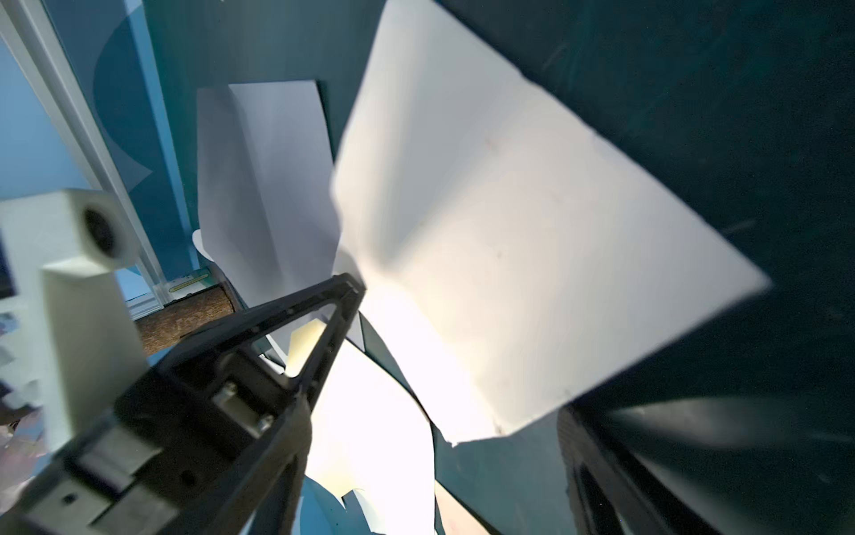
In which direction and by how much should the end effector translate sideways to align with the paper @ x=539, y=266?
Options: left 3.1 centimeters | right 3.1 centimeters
right 3.1 centimeters
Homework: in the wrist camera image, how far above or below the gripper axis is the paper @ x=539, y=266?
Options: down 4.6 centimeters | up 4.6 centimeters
up 4.6 centimeters
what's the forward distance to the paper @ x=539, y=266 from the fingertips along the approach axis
1.2 centimeters
